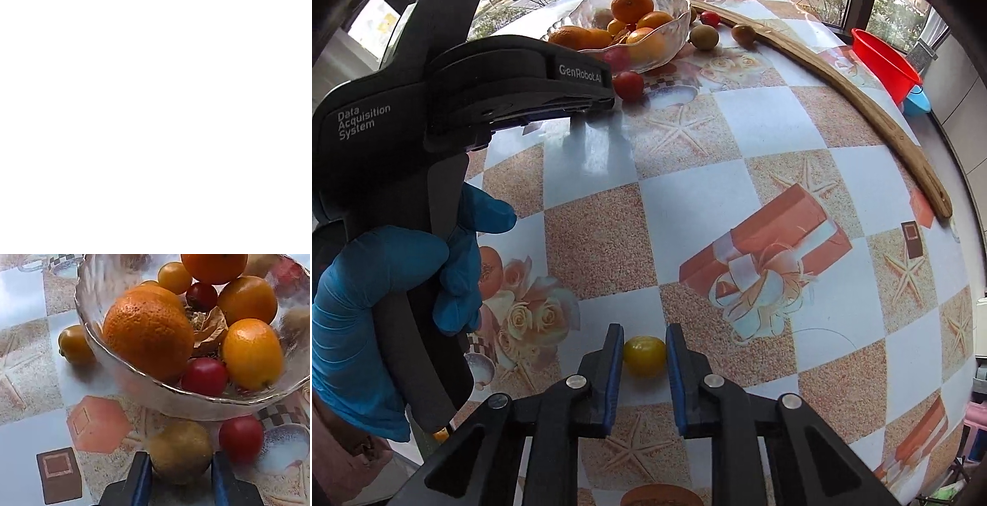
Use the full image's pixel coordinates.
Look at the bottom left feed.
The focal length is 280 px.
Q: how far apart the brownish fruit at <182, 452> and pixel <12, 352>
Tell me briefly.
A: Around 4.6 inches, point to point.
Q: So how far away from us is the brownish fruit at <182, 452> in this picture? Answer in a sentence.
A: That's 4.3 inches.
Q: Which lies at a shorter distance from the camera: pixel <111, 494> or pixel <12, 352>? Answer in a sentence.
A: Pixel <111, 494> is closer.
Q: Pixel <62, 350> and pixel <10, 267>: which of them is farther from the lens? Answer in a sentence.
A: Pixel <10, 267> is the more distant one.
Q: I'd like to know the distance between pixel <10, 267> and pixel <111, 494>. Tell me briefly.
A: Just about 7.4 inches.
Q: Camera distance of pixel <151, 298>? Tell me briefly.
A: Looks like 4.1 inches.
Q: What's the z-distance of pixel <306, 308> from the camera? Tell me briefly.
A: Roughly 5.5 inches.
Q: Pixel <51, 370>: less than 14 inches from camera?
A: Yes.
